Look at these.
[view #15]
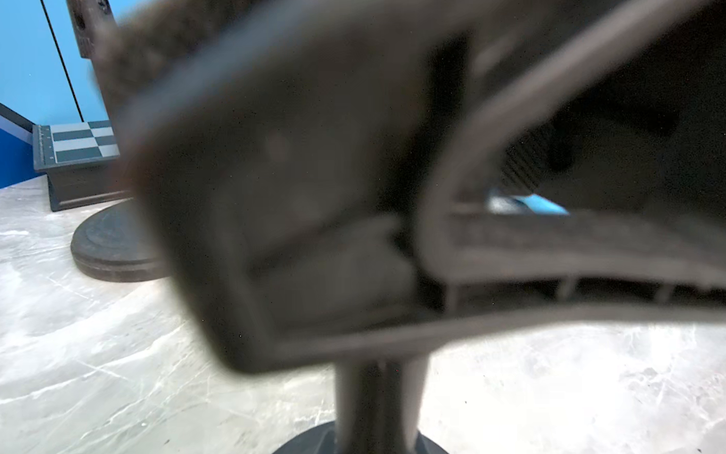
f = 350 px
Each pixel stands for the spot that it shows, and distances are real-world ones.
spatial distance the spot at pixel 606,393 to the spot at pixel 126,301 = 312 mm
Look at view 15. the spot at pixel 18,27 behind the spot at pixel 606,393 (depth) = 211 mm
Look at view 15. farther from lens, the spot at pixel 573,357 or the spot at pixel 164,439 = the spot at pixel 573,357
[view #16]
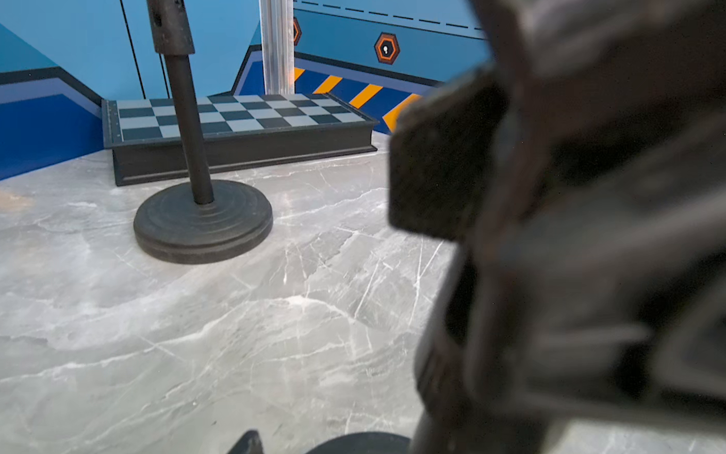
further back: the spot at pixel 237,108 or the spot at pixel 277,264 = the spot at pixel 237,108
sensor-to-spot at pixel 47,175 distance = 370 mm
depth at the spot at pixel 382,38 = 607 mm
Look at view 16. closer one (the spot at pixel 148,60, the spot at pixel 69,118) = the spot at pixel 69,118
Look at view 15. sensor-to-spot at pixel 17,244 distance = 289 mm
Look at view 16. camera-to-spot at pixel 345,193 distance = 399 mm
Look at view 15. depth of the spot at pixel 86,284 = 253 mm
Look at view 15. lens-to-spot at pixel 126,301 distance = 240 mm
